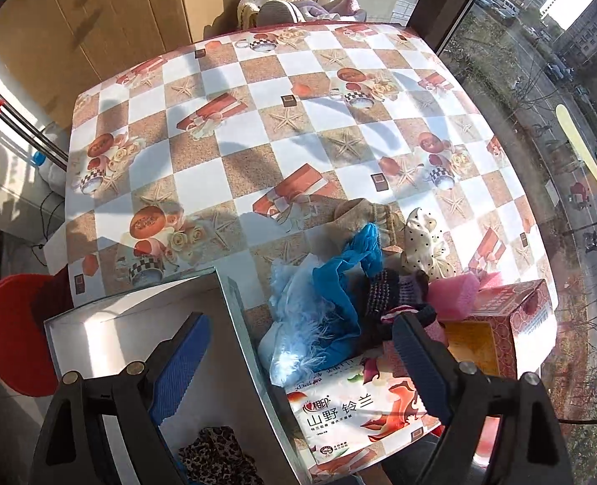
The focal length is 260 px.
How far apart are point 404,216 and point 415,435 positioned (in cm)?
29.9

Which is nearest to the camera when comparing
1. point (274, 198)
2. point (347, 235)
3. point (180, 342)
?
point (180, 342)

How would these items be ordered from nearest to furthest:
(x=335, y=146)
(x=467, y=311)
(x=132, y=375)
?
(x=132, y=375) < (x=467, y=311) < (x=335, y=146)

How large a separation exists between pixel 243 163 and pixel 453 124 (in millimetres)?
374

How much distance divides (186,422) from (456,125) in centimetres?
61.7

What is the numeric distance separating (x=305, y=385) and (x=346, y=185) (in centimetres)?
23.6

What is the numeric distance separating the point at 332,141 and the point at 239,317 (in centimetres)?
25.4

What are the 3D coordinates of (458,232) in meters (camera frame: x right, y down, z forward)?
(0.232, -0.016, 0.320)

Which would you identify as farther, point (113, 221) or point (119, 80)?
point (119, 80)

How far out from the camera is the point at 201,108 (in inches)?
12.65

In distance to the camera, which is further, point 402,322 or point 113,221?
point 113,221

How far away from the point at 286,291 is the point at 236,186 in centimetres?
14.2

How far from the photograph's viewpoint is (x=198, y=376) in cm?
24.4

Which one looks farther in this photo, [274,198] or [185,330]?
[274,198]

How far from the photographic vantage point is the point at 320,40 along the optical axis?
0.38 meters

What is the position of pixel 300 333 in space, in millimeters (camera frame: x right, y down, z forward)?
(2, 85, 231)

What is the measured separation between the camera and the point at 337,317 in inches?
9.65

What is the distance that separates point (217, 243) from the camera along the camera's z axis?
0.28m

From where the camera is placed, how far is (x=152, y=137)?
30.4 centimetres

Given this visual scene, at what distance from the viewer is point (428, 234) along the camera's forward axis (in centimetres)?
25.7

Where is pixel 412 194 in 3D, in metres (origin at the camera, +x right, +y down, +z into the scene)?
(0.157, -0.066, 0.324)

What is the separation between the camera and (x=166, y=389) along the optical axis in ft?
0.22

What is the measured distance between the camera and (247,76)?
34.2 centimetres
